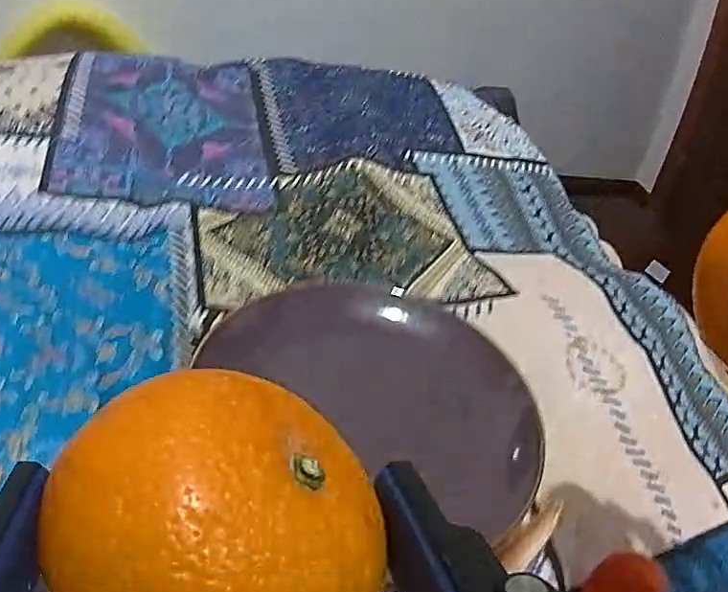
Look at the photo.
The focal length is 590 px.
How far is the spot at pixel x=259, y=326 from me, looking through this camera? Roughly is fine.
about 13 in

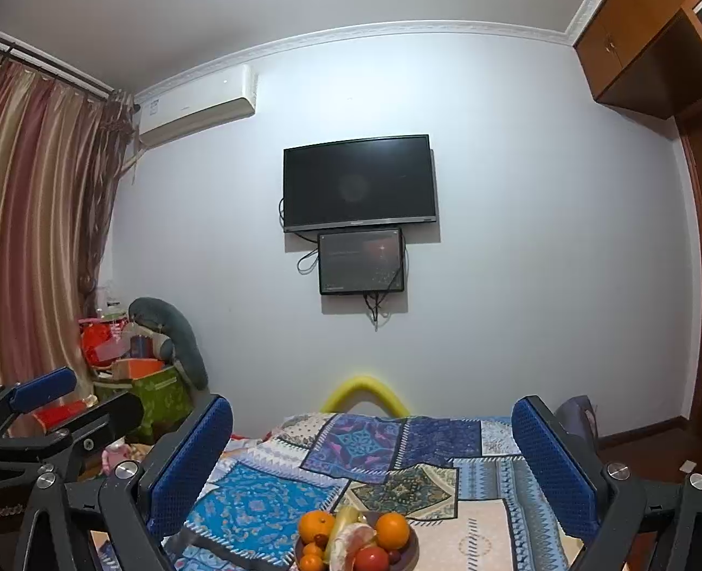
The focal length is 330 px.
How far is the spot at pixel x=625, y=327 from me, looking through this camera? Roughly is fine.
about 53 in

